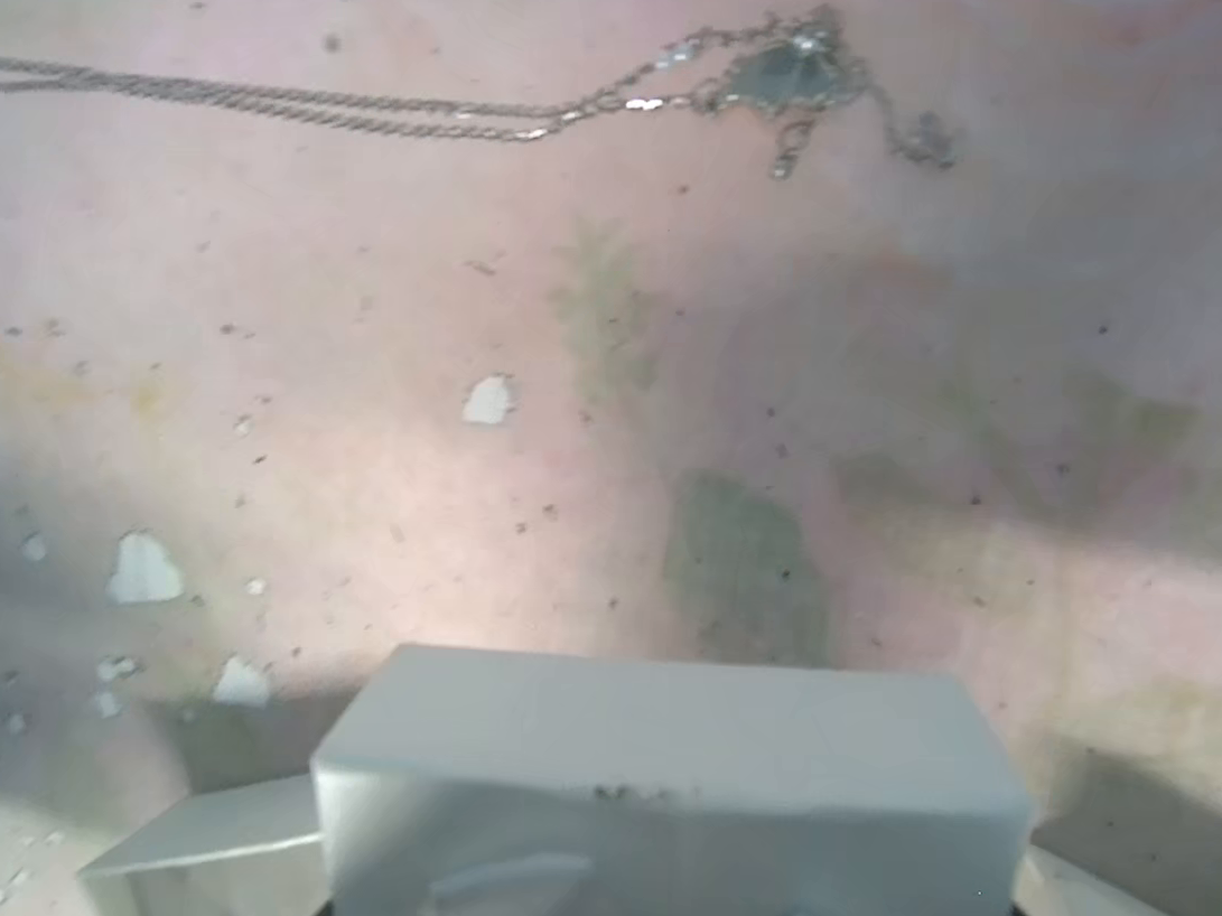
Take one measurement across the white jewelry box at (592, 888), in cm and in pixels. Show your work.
True span ≈ 6.6 cm
Opposite edges: (329, 888), (1015, 888)
Span in pixels = 1015 - 329 = 686 px
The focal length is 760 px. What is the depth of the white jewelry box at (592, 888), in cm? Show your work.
Distance = focal length · true span / span in pixels = 760 · 6.6 / 686 = 7.3 cm
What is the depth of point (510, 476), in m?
0.166
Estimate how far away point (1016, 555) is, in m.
0.148
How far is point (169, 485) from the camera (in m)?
0.183
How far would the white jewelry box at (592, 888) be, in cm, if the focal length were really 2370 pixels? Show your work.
Distance = focal length · true span / span in pixels = 2370 · 6.6 / 686 = 22.8 cm
